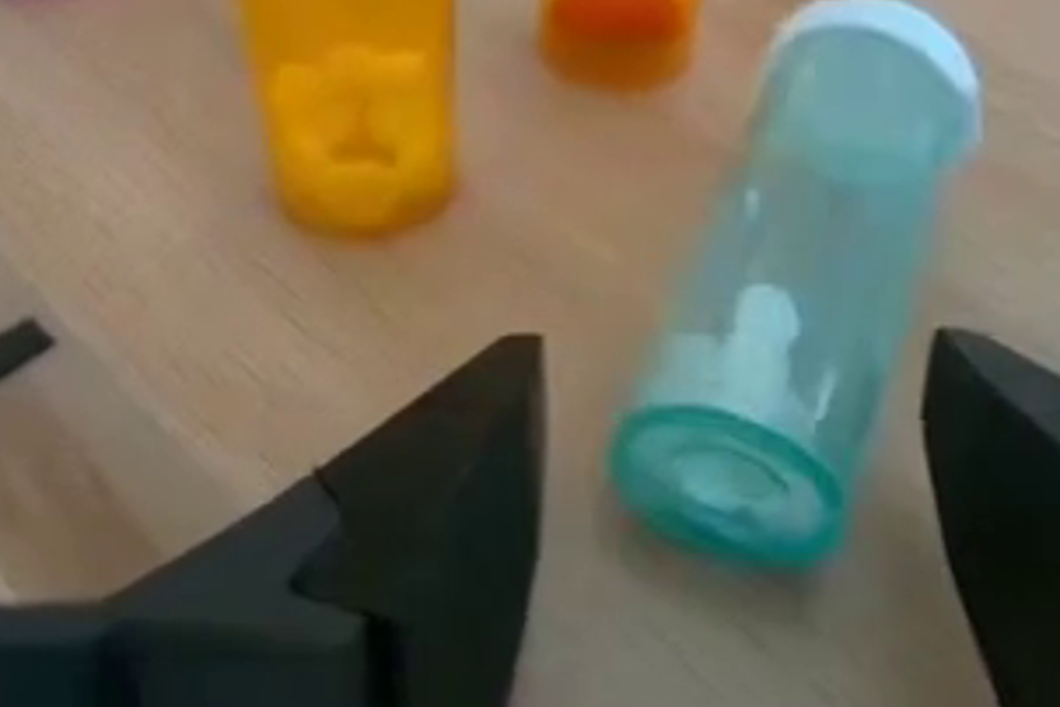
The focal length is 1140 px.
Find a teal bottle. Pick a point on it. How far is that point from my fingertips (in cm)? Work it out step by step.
Where the fingertips would meet: pixel (742, 379), depth ≈ 10.9 cm
Teal bottle: pixel (788, 271), depth ≈ 10.6 cm
Forward = object depth - fingertip depth = 10.6 - 10.9 = -0.3 cm
Right of the fingertips ≈ 0.4 cm
Down from the fingertips ≈ -1.1 cm
Total distance = sqrt(forward^2 + right^2 + down^2) = sqrt((-0.3)^2 + 0.4^2 + (-1.1)^2) = 1.2 cm
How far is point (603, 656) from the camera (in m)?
0.100
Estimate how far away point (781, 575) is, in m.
0.107
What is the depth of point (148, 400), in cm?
11.5
